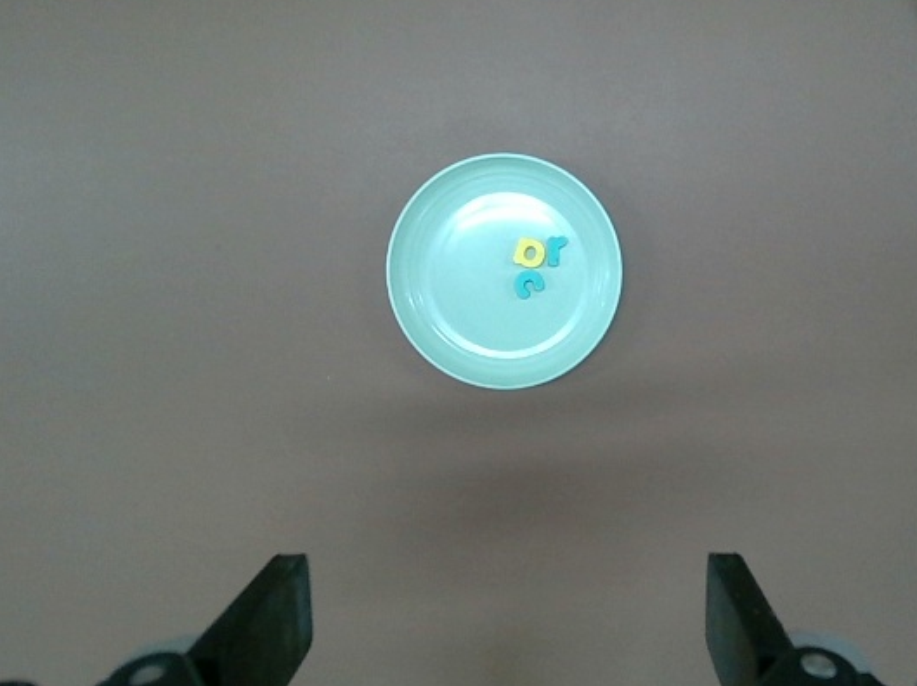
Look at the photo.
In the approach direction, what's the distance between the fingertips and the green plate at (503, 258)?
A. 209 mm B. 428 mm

B

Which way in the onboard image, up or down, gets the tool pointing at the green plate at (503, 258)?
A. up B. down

A

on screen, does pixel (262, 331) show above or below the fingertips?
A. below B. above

B

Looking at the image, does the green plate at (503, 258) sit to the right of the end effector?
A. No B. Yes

A

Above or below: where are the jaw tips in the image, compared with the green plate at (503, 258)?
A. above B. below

B

